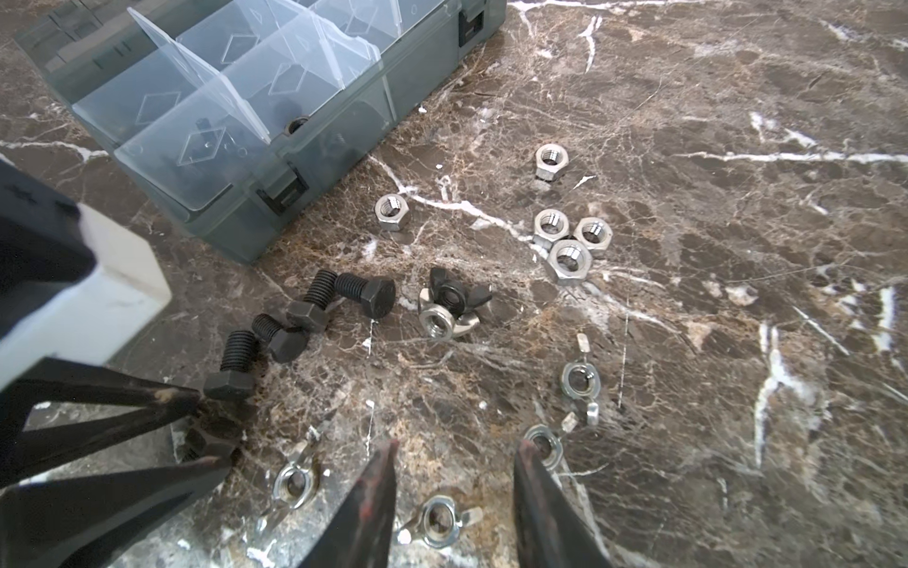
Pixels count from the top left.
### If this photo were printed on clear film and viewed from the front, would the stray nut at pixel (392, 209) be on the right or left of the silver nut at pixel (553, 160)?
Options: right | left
left

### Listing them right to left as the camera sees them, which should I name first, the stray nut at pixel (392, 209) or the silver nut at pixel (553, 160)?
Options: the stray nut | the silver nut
the silver nut

